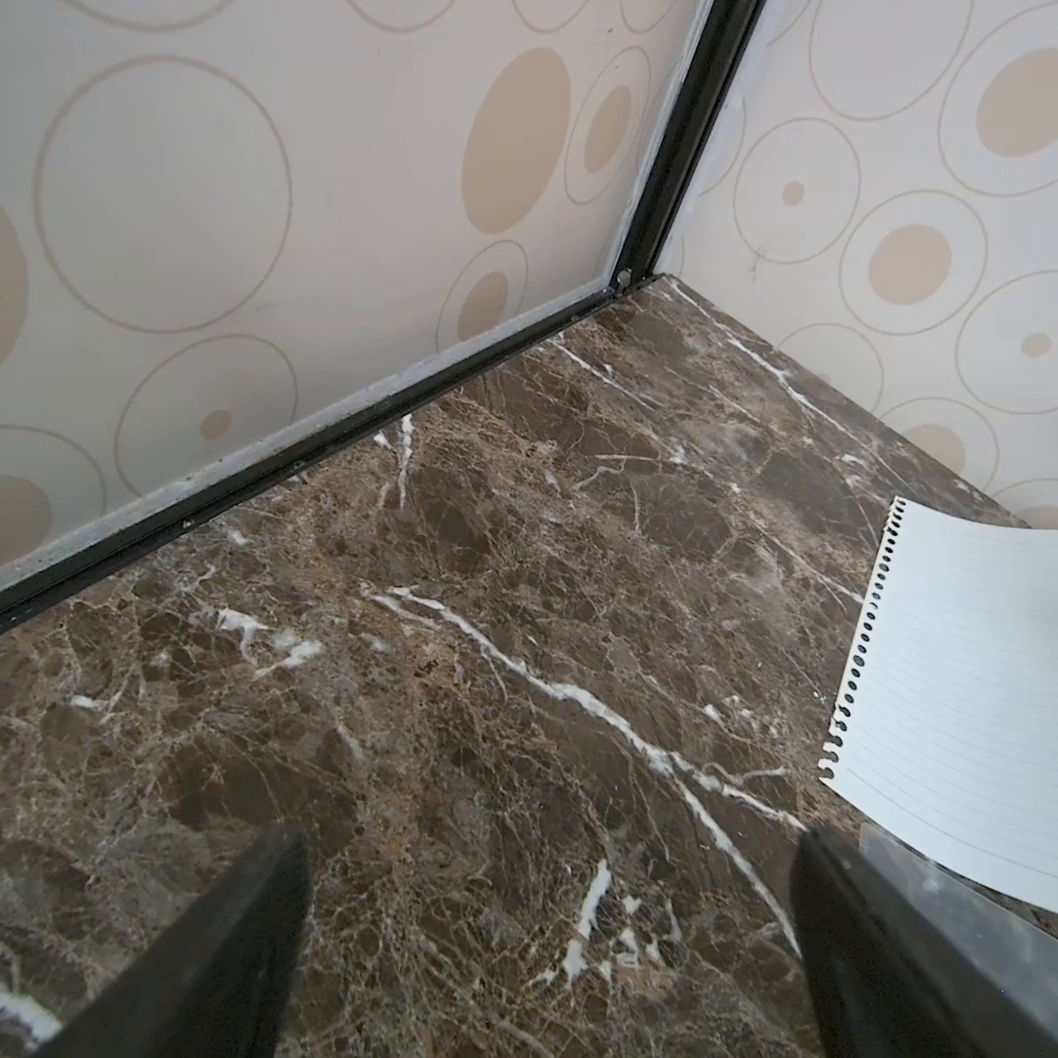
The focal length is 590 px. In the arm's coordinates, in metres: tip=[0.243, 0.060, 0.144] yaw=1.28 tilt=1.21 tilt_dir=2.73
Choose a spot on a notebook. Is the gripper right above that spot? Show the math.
Notebook: at (1018, 740)
Spot straight below the gripper: (417, 977)
Offset right in the image: about 0.316 m
Offset up in the image: about 0.110 m
Image right, in the arm's axes = (cos(yaw), sin(yaw)) = (cos(1.28), sin(1.28)) = (0.287, 0.958)
Image up, in the arm's axes = (-sin(yaw), cos(yaw)) = (-0.958, 0.287)
Move = offset right * image right + offset up * image up = 0.316 * (0.287, 0.958) + 0.110 * (-0.958, 0.287) = (-0.015, 0.334) m
Goal = tip + move = (0.243, 0.060) + (-0.015, 0.334) = (0.228, 0.394) m
Distance to move = sqrt((-0.015)^2 + 0.334^2) = 0.334 m
Lined up (within 0.02 m)? 0.334 >= 0.02, so no
